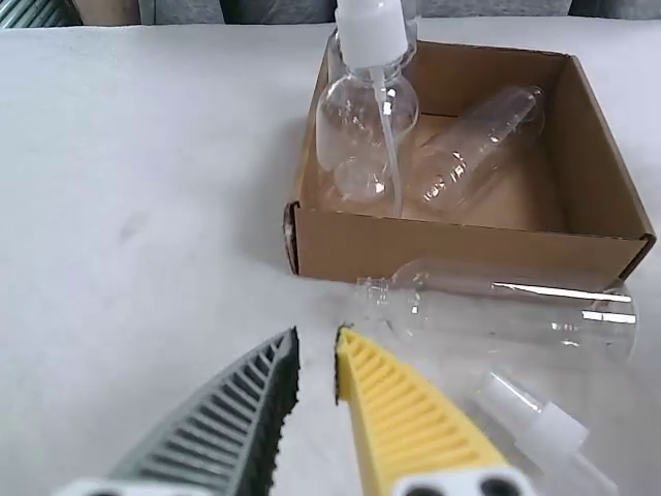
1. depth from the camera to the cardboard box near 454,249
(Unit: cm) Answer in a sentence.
The camera is separated from the cardboard box near 454,249 by 23.8 cm.
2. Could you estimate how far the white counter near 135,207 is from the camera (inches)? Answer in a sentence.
From where the picture was taken, the white counter near 135,207 is about 12.2 in away.
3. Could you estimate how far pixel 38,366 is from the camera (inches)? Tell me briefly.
The camera sees pixel 38,366 at a depth of 9.4 in.
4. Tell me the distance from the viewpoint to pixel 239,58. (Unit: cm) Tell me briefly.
The range from the camera to pixel 239,58 is 42.2 cm.
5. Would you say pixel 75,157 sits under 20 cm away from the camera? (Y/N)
N
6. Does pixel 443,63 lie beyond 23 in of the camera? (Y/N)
N
